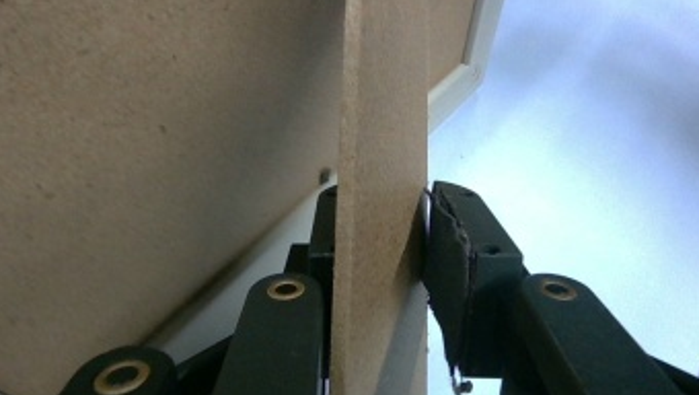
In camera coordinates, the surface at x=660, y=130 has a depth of 26.2cm.
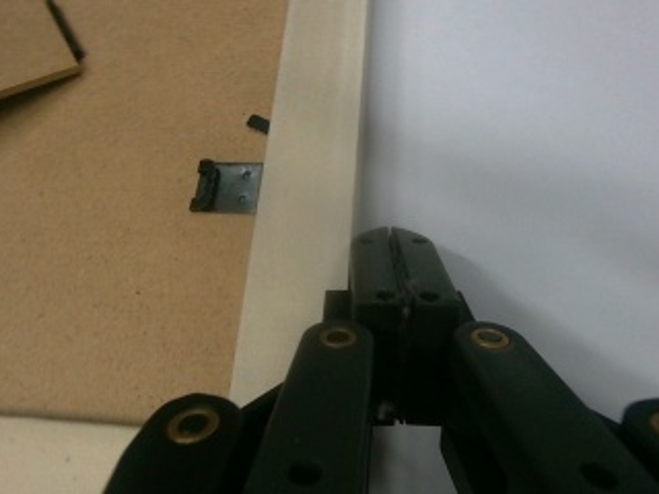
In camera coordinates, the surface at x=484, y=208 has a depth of 12.4cm.
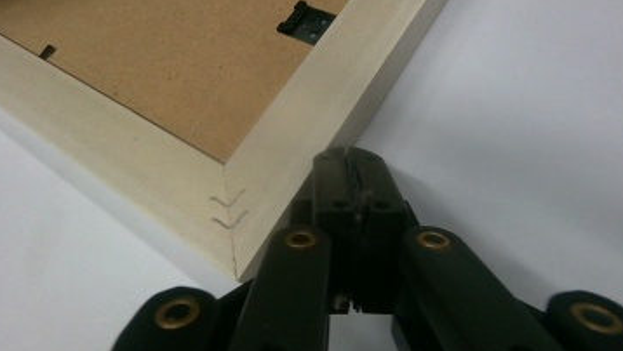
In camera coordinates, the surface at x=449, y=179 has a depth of 11.2cm.
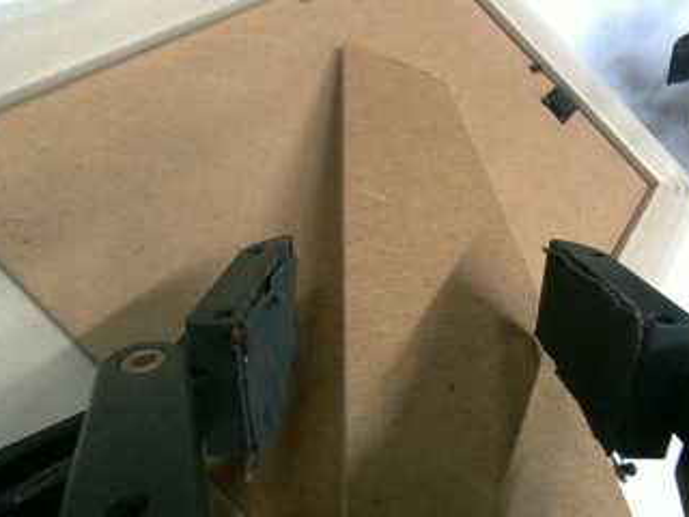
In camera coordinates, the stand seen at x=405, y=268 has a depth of 9.4cm.
